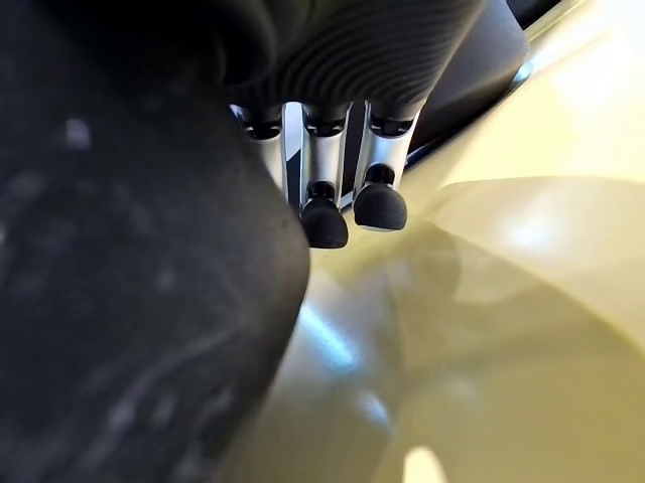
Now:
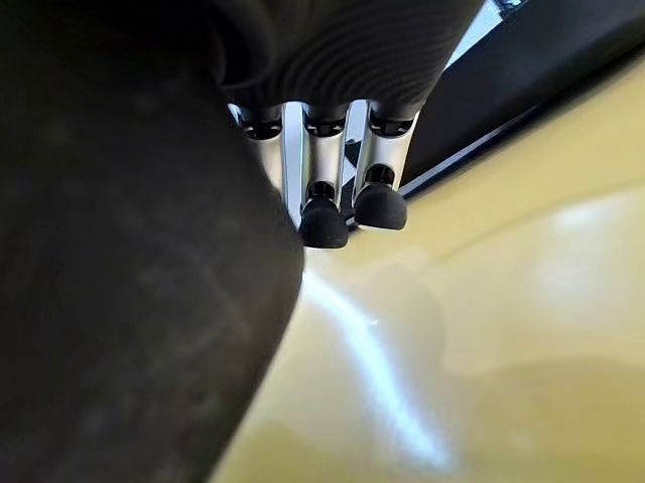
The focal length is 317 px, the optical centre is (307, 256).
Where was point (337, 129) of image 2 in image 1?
on the gripper
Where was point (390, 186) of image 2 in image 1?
on the gripper
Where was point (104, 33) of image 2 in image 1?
on the gripper
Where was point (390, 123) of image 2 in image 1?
on the gripper
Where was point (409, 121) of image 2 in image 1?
on the gripper
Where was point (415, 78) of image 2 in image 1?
on the gripper
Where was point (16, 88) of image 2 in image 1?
on the gripper
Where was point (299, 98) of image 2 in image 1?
on the gripper
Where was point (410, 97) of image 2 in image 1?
on the gripper
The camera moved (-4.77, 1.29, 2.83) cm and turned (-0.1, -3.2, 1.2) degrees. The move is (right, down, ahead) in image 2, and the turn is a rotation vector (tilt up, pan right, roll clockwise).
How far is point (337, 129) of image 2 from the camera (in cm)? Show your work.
In image 1: it moves with the camera, so can't triangulate
Estimated depth: about 11.8 cm
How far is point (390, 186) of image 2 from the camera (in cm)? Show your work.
In image 1: it moves with the camera, so can't triangulate
Estimated depth: about 13.0 cm
